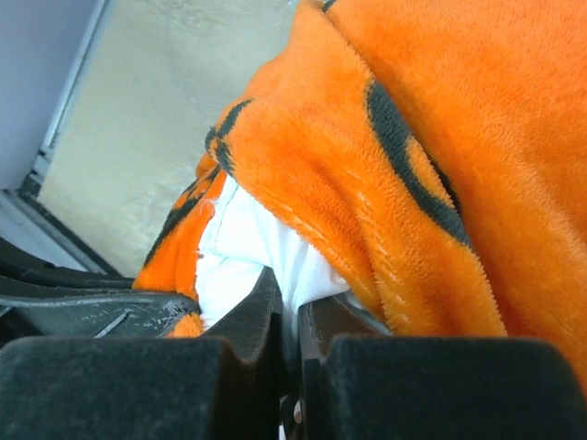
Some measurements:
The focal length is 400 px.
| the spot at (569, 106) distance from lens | 12.4cm |
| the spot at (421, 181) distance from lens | 9.9cm |
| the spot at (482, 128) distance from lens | 12.3cm |
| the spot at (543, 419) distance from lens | 3.0cm |
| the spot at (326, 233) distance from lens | 9.8cm |
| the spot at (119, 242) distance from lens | 47.1cm |
